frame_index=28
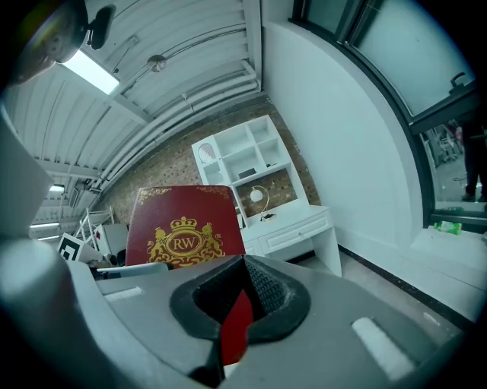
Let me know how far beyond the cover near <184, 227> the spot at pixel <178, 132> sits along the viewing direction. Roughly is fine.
Estimated 152 cm.
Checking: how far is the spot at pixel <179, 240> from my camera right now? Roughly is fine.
About 14 cm from the camera.
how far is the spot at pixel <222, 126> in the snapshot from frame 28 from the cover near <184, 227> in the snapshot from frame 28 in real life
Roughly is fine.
Best guess: 183 cm.
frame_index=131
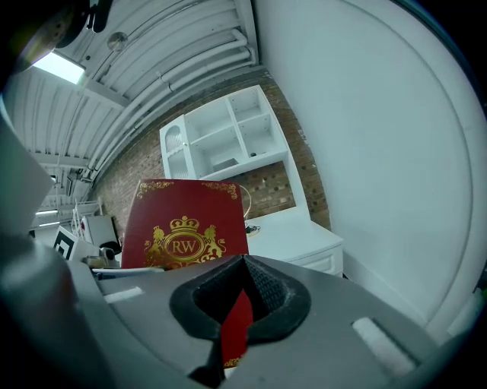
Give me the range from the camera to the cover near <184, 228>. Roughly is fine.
That's 14 cm.
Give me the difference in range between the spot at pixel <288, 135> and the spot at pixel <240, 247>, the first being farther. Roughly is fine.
The gap is 86 cm.
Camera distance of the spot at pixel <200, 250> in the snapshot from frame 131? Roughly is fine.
Close to 13 cm.
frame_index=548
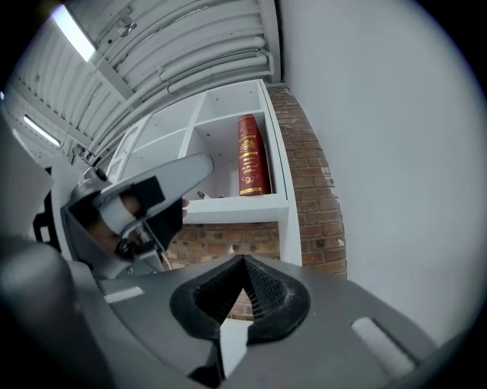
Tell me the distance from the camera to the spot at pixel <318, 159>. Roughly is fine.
About 56 cm from the camera.
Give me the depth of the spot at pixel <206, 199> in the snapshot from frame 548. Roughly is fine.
Maybe 26 cm.
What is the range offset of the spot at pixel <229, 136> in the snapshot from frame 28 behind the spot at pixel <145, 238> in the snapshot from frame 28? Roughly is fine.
The spot at pixel <229, 136> in the snapshot from frame 28 sits 124 cm further back.
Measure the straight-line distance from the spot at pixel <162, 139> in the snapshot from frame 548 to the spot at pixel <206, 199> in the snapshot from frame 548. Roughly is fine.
Looks like 40 cm.
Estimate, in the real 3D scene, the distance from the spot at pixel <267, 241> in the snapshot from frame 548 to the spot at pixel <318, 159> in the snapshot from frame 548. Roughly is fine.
51 cm or so.
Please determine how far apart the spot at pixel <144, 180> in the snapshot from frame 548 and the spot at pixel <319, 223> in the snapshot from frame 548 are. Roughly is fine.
It comes to 59 cm.
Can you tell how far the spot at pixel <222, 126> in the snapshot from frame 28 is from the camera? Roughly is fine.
Estimated at 159 cm.
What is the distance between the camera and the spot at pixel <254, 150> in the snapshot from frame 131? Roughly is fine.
The depth is 100 cm.
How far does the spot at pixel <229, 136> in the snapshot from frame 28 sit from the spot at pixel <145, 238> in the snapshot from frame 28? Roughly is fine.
approx 149 cm
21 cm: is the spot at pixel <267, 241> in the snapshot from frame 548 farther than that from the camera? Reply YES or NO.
YES
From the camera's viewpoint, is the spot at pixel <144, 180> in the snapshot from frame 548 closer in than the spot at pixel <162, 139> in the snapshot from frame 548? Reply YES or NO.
YES
